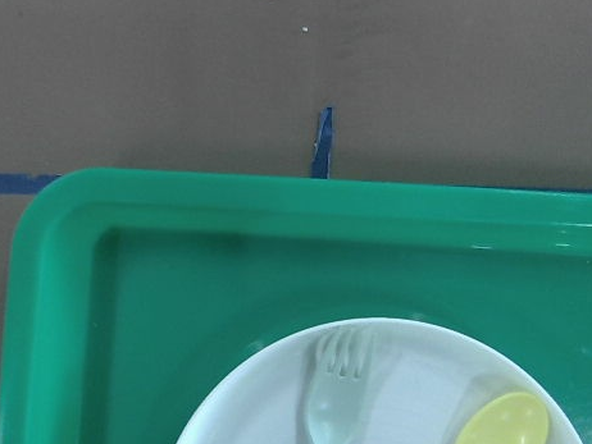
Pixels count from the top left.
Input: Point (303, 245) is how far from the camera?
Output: Roughly 27.3 cm.
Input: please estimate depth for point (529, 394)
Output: Roughly 25.6 cm.
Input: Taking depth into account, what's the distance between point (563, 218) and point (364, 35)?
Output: Roughly 12.0 cm.
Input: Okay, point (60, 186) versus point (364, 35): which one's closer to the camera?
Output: Point (60, 186).
